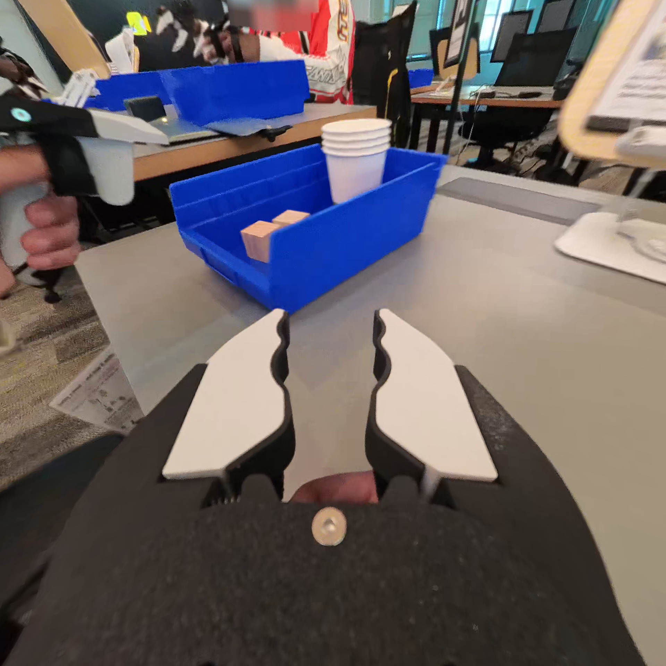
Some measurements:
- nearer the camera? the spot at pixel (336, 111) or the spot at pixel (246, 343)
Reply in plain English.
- It looks like the spot at pixel (246, 343) is nearer.
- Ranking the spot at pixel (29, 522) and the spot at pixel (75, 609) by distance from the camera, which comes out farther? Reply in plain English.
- The spot at pixel (29, 522) sits farther back.
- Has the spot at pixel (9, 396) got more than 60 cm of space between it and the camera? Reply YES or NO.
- YES.
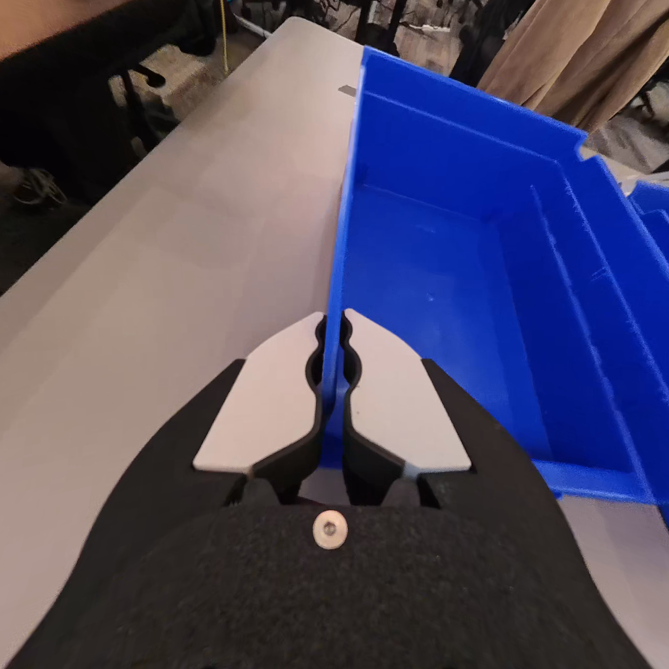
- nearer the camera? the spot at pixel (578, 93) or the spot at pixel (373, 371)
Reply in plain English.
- It looks like the spot at pixel (373, 371) is nearer.
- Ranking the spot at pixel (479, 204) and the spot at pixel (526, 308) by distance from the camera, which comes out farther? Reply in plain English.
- The spot at pixel (479, 204) sits farther back.
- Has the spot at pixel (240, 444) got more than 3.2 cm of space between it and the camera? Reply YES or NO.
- YES.
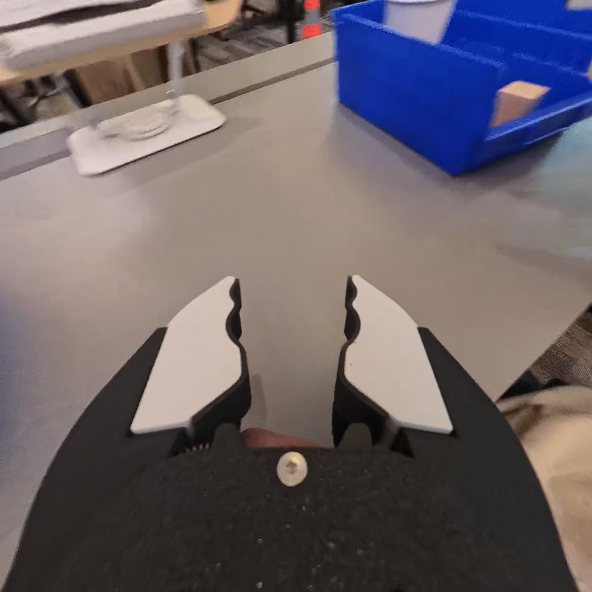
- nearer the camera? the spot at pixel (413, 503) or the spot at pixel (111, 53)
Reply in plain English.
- It looks like the spot at pixel (413, 503) is nearer.
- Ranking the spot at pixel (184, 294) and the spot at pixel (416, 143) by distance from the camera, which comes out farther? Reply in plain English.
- The spot at pixel (416, 143) sits farther back.
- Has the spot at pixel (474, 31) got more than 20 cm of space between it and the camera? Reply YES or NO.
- YES.
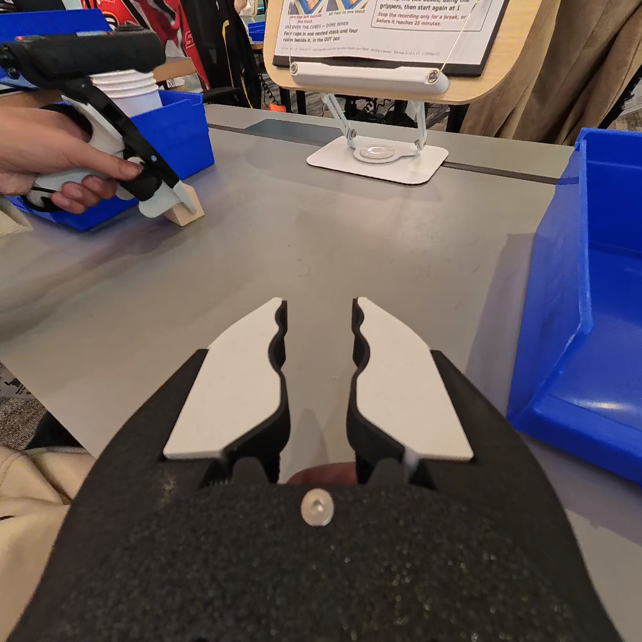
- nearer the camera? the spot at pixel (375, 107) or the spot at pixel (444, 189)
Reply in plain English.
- It looks like the spot at pixel (444, 189) is nearer.
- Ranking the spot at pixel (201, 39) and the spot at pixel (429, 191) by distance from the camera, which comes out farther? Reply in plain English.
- The spot at pixel (201, 39) sits farther back.
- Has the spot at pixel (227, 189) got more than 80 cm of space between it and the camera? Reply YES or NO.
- NO.
